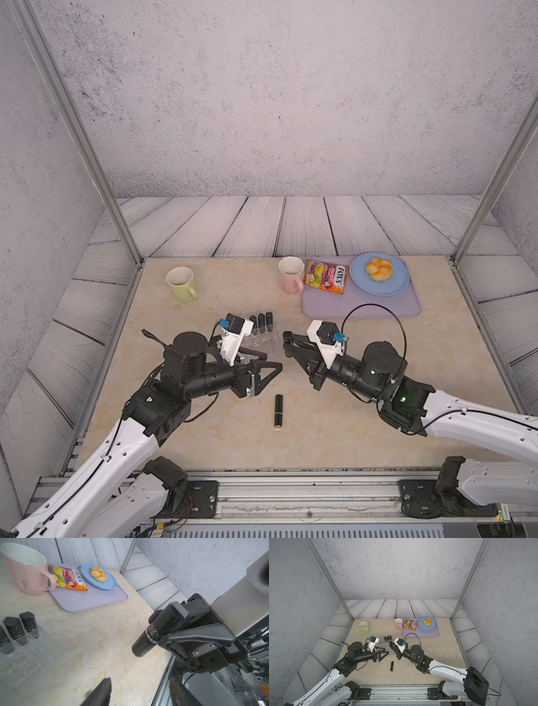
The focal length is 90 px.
Q1. Determine, in the wrist camera frame, whether the TCP must shift up or down to point straight at the black lipstick at (151, 634).
A1. Up.

Q2. Please estimate the fingertips' distance from the organizer at (29, 654).
A2. 29.7 cm.

Q3. Left or right of the gripper: the black lipstick at (151, 634)?
A3. Right.

